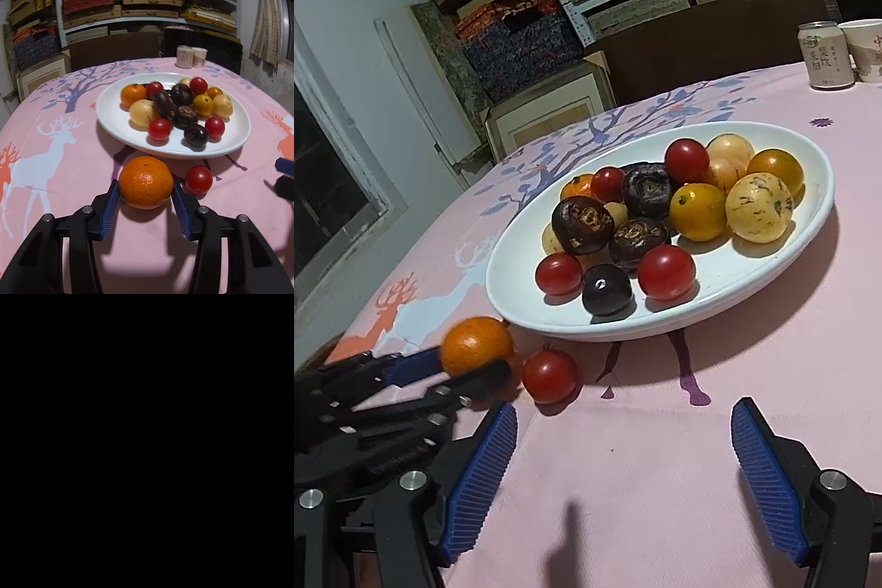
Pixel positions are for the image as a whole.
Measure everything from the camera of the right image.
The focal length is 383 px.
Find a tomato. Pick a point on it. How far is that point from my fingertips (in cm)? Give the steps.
Where the fingertips would meet: pixel (628, 411), depth: about 12.9 cm
Tomato: pixel (550, 376), depth: about 19.2 cm
Ahead = object depth - fingertip depth = 19.2 - 12.9 = 6.3 cm
Right of the fingertips: about -4.0 cm
Down from the fingertips: about -0.1 cm
Distance = sqrt(ahead^2 + right^2 + down^2) = sqrt(6.3^2 + (-4.0)^2 + (-0.1)^2) = 7.5 cm
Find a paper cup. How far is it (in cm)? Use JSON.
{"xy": [868, 48], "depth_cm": 32.8}
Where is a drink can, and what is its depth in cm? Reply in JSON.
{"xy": [825, 54], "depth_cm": 35.4}
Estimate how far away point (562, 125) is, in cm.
139.7
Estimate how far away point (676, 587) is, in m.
0.112
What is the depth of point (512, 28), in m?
1.332
